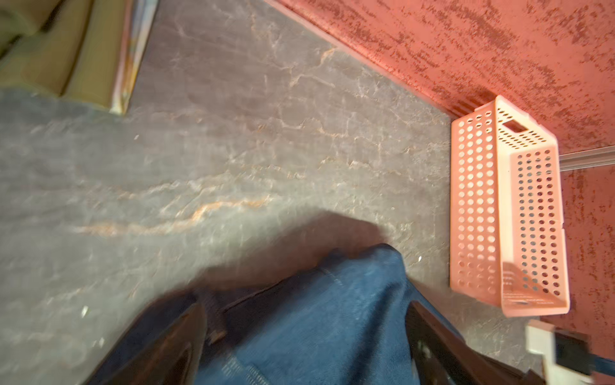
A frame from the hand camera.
If the gripper sweeps from the far right of the camera view to the far left, does it pass the folded olive-green skirt at x=50, y=50 after or before passing its current position?
after

After turning the picture upside down, would the denim skirt at x=316, y=316 end up nearer the bottom edge than the folded olive-green skirt at x=50, y=50?
no

Sweeping right in the camera image, does the gripper travel away from or toward the folded olive-green skirt at x=50, y=50?
away from

